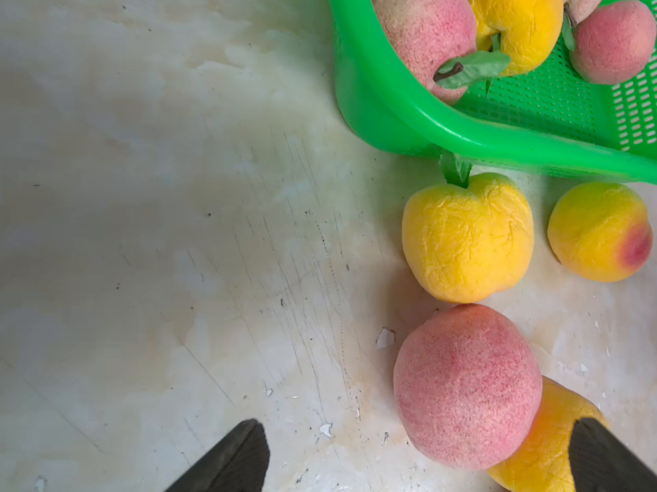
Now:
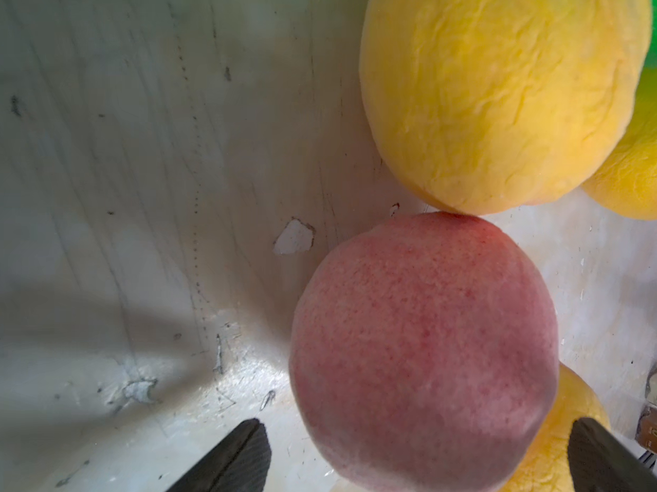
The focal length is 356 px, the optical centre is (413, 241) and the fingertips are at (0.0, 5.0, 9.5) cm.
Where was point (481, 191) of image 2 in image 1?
[467, 290]
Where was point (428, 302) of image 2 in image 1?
[451, 344]
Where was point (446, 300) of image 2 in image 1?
[460, 342]
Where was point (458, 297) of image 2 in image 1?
[465, 340]
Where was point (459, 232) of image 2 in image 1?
[464, 312]
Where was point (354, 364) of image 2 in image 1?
[423, 380]
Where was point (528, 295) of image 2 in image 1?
[503, 334]
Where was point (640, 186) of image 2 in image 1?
[596, 260]
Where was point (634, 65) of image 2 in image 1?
[519, 219]
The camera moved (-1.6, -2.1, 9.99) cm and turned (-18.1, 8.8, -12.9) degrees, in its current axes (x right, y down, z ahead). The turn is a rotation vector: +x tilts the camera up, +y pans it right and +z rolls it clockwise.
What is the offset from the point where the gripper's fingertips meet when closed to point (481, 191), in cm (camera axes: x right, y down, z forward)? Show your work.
Match in image 1: (467, 290)
Lens distortion: small
Corrected for the turn = (467, 290) rotated by (18.1, -8.8, 12.9) degrees = (413, 182)
Shift in x = 413 - 481 = -68 px
Pixels from centre = 413 - 413 = 0 px
Depth = (focal length · move right - pixels from centre · move ahead) / shift = (356 · (-1.6) - 0 · 9.99) / (-68) = (-569.6 - 0) / (-68) = -569.6 / (-68) = 8.4 cm
Right of the camera = (x - centre x) · depth / focal length = (481 - 413) · 8.4 / 356 = 1.6 cm
Down from the camera = (y - centre y) · depth / focal length = (191 - 241) · 8.4 / 356 = -1.2 cm
Offset = (right, down, depth) - fingertips = (1.6, -1.2, 8.4) - (0.0, 5.0, 9.5) = (1.6, -6.2, -1.1) cm
Between the fingers? no
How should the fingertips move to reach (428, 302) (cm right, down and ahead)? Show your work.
Match in image 1: (451, 344)
Lens distortion: small, but non-square pixels can throw off triangulation
Depth ≈ 7.8 cm
Right of the camera = (x - centre x) · depth / focal length = (428 - 413) · 7.8 / 356 = 0.3 cm
Down from the camera = (y - centre y) · depth / focal length = (302 - 241) · 7.8 / 356 = 1.3 cm
Offset = (right, down, depth) - fingertips = (0.3, 1.3, 7.8) - (0.0, 5.0, 9.5) = (0.3, -3.7, -1.7) cm
Between the fingers? no
